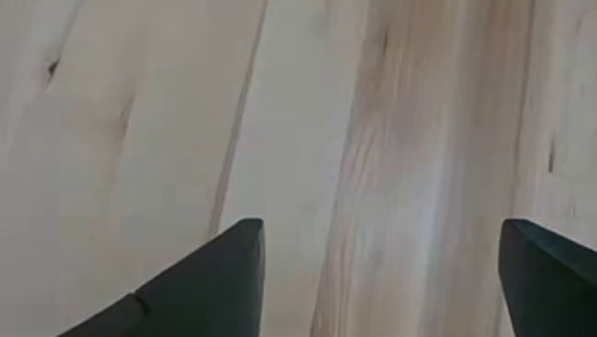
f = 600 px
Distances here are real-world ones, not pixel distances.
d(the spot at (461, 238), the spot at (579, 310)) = 0.175 m.
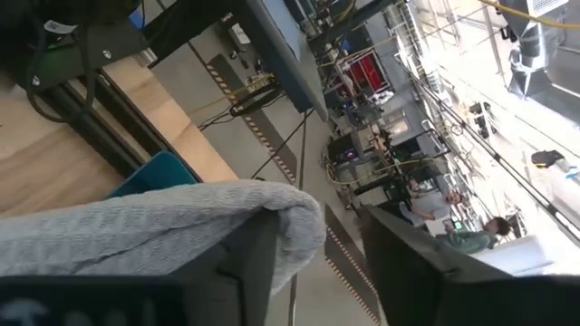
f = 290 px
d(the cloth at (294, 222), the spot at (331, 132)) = 5.674 m.
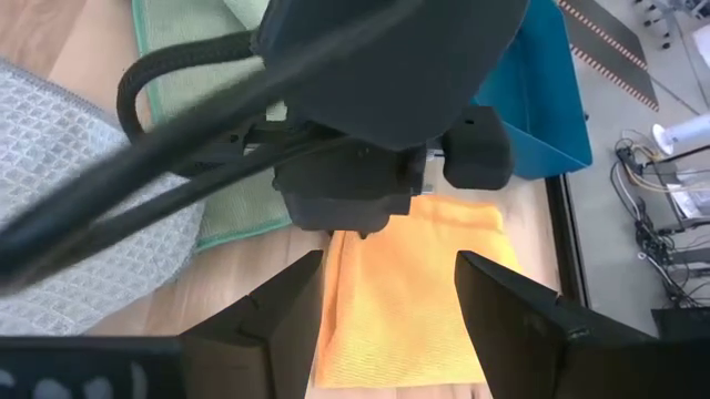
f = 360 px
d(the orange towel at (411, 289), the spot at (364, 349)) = 0.060 m.
